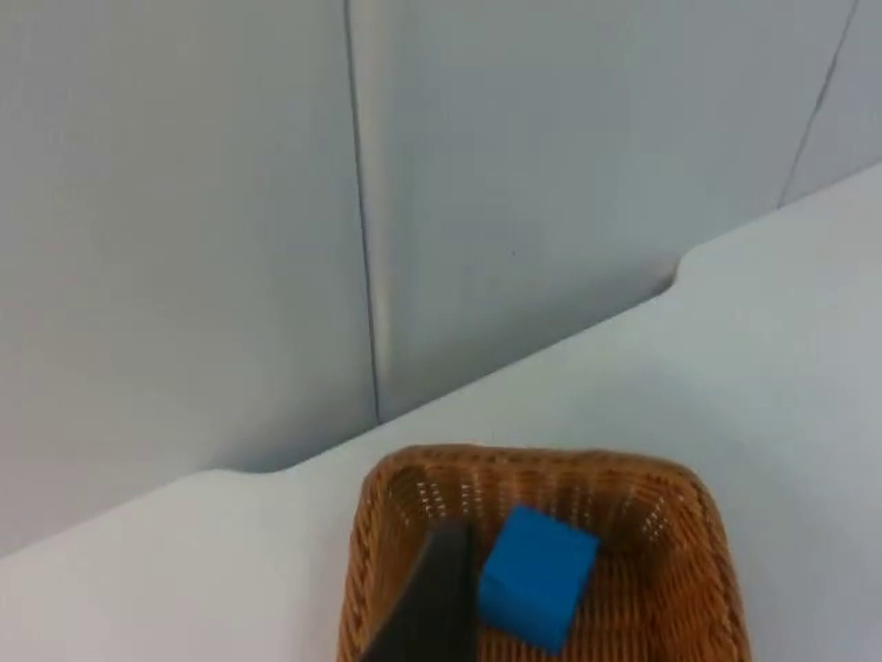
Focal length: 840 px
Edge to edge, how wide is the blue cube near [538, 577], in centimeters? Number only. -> 5.0
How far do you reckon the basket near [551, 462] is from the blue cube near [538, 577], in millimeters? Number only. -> 72
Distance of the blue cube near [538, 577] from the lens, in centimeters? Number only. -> 43.3
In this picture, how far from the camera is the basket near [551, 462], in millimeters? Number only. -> 480
